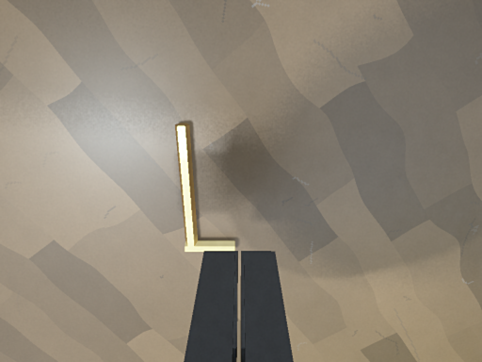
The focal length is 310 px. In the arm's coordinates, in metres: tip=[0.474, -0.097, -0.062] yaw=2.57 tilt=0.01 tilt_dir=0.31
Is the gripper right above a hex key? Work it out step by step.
Hex key: pixel (190, 196)
Where the gripper would land: (240, 216)
Gap right in the image ~ -0.017 m
Gap up in the image ~ 0.010 m
Image right, in the arm's axes = (cos(yaw), sin(yaw)) = (cos(2.57), sin(2.57)) = (-0.841, 0.541)
Image up, in the arm's axes = (-sin(yaw), cos(yaw)) = (-0.541, -0.841)
Move = gap right * image right + gap up * image up = -0.017 * (-0.841, 0.541) + 0.010 * (-0.541, -0.841) = (0.009, -0.018) m
Target = tip + move = (0.474, -0.097) + (0.009, -0.018) = (0.483, -0.115) m
Distance to move = sqrt(0.009**2 + (-0.018)**2) = 0.02012 m
Lined up (within 0.02 m)? 0.02012 >= 0.02, so no
